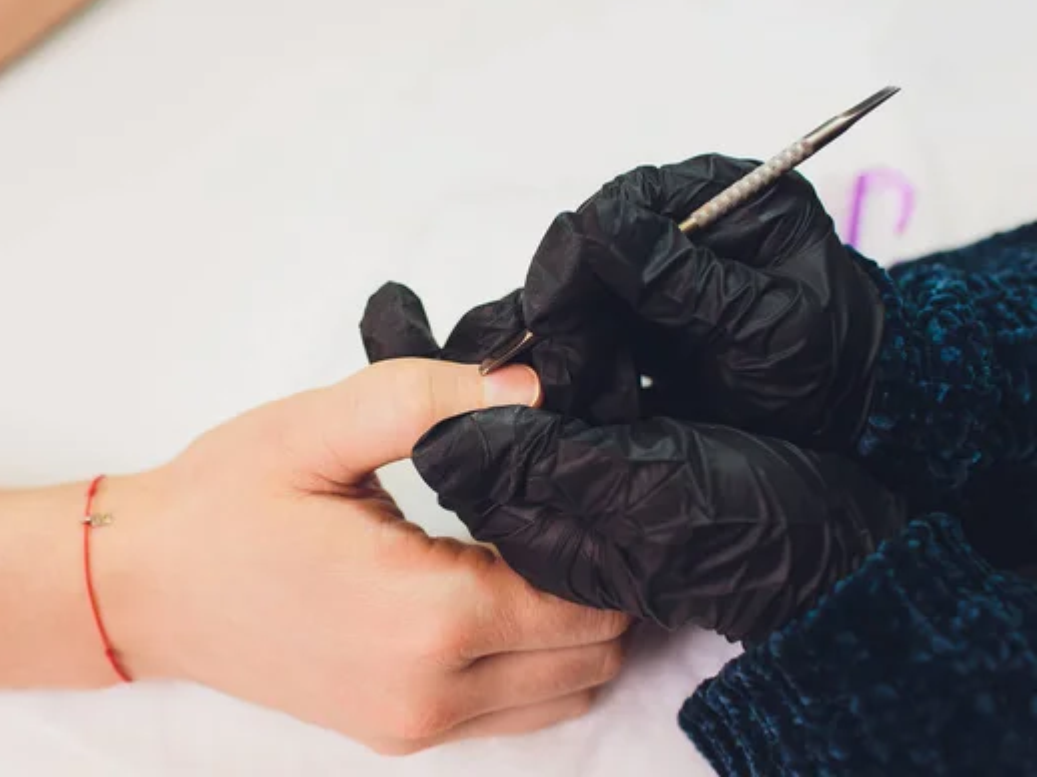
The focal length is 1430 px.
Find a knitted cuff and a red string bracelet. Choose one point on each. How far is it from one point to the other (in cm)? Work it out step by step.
Knitted cuff: at (931, 385), depth ≈ 39.2 cm
Red string bracelet: at (91, 593), depth ≈ 44.3 cm
Gap across the image ≈ 25.1 cm
Depth gap = 44.3 − 39.2 = 5.1 cm
Total distance = √(gap across the image² + depth gap²) = √(25.1² + 5.1²) = 25.6 cm
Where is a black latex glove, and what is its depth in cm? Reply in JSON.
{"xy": [639, 497], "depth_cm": 37.5}
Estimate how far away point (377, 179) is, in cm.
54.8
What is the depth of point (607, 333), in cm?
39.0
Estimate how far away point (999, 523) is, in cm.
43.2
